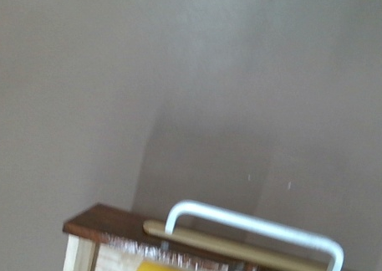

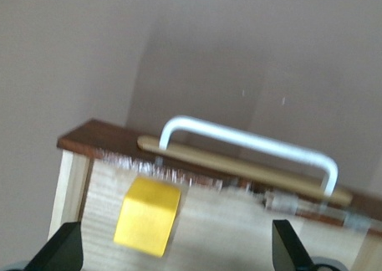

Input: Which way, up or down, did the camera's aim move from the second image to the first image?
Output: up
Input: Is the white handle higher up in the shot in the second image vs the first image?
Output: yes
